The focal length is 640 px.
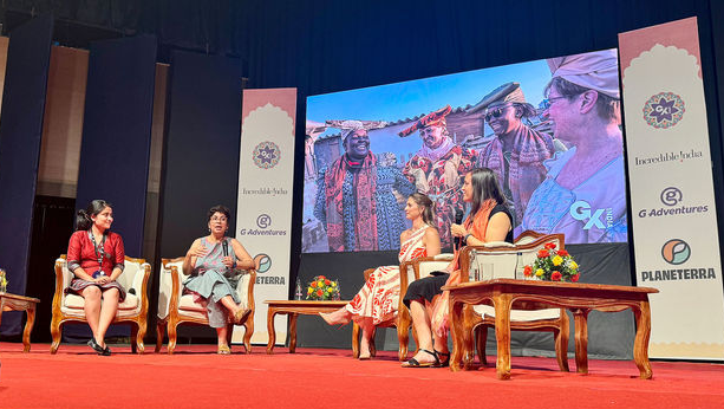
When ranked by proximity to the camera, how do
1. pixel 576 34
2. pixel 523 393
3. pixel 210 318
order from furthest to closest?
pixel 576 34, pixel 210 318, pixel 523 393

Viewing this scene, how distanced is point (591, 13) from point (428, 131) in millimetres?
2253

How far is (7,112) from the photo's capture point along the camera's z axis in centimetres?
763

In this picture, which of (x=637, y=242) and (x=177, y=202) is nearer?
(x=637, y=242)

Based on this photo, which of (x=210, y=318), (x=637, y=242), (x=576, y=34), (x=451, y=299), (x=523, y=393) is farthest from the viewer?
(x=576, y=34)

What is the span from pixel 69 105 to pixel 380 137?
4.10 metres

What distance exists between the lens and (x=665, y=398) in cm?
213

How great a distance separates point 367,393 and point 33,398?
3.29ft

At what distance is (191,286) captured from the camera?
16.9 feet

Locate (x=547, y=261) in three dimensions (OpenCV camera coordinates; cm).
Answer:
(99, 31, 345)

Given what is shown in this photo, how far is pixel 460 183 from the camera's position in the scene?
23.7 feet

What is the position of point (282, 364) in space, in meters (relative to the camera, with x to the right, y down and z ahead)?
(-0.49, 0.99, 3.88)

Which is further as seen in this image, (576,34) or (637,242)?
(576,34)

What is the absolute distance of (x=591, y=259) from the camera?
6437 mm

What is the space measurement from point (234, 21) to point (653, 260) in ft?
20.2

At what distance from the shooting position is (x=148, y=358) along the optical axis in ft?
13.4

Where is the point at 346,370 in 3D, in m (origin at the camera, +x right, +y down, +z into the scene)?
(-0.08, 0.88, 3.35)

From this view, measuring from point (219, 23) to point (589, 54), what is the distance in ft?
16.1

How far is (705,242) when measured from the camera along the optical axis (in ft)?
19.8

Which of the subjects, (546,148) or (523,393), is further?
(546,148)

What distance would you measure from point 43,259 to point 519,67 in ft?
20.5

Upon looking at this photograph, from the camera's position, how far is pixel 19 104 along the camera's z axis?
25.0 feet

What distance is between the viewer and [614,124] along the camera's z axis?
6582 millimetres
